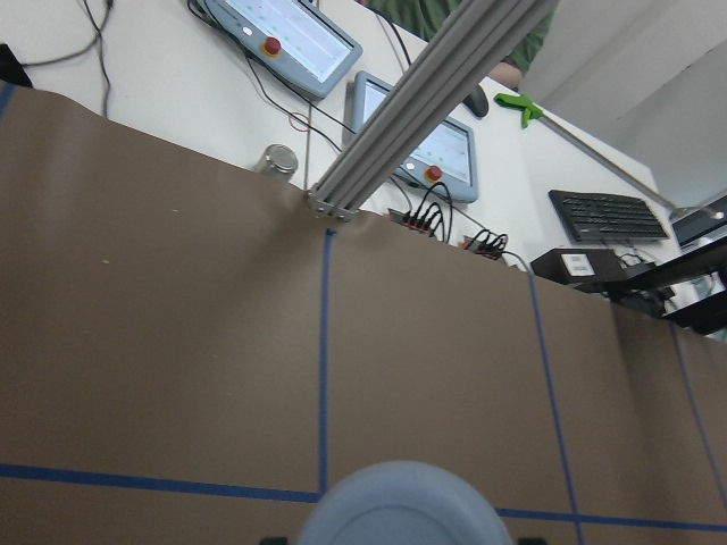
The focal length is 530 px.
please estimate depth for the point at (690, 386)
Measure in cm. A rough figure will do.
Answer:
104 centimetres
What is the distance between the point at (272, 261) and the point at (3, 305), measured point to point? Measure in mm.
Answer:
284 millimetres
